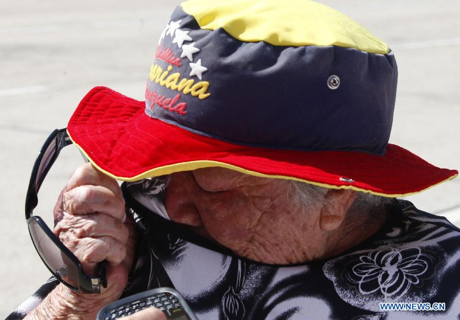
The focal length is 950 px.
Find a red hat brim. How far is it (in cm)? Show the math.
Position in the image: (184, 151)
Endpoints: (67, 130), (454, 176)
Size in the image = sqrt((454 - 67)^2 + (176 - 130)^2) = 390 px
True size ≈ 31.2 cm
Depth = focal length * true size / size in the image = 950 * 31.2 / 390 = 76.0 cm
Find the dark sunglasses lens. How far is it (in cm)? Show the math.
Position in the image: (53, 255)
Endpoints: (27, 221), (77, 288)
Size in the image = sqrt((77 - 27)^2 + (288 - 221)^2) = 84 px
True size ≈ 7.0 cm
Depth = focal length * true size / size in the image = 950 * 7.0 / 84 = 79.2 cm
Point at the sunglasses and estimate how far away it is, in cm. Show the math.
Position in the image: (45, 235)
Endpoints: (45, 140), (74, 291)
Size in the image = sqrt((74 - 45)^2 + (291 - 140)^2) = 154 px
True size ≈ 12.9 cm
Depth = focal length * true size / size in the image = 950 * 12.9 / 154 = 79.6 cm
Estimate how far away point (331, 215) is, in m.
0.80
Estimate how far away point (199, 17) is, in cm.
76.4
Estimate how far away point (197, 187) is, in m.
0.81
